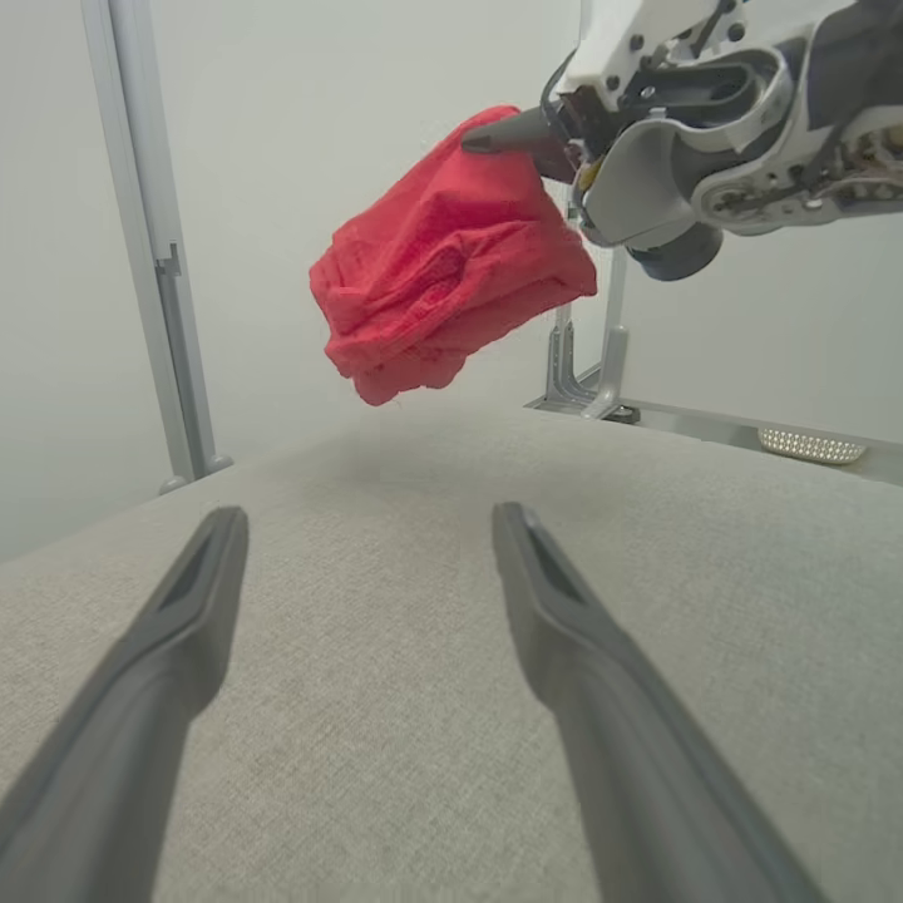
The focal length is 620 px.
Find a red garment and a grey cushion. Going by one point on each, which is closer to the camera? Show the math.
Red garment: at (443, 269), depth ≈ 34.7 cm
Grey cushion: at (769, 566), depth ≈ 30.4 cm
Depths: 30.4 < 34.7
Closer: grey cushion
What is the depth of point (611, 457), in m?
0.43
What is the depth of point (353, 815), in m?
0.18
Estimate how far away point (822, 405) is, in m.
1.12
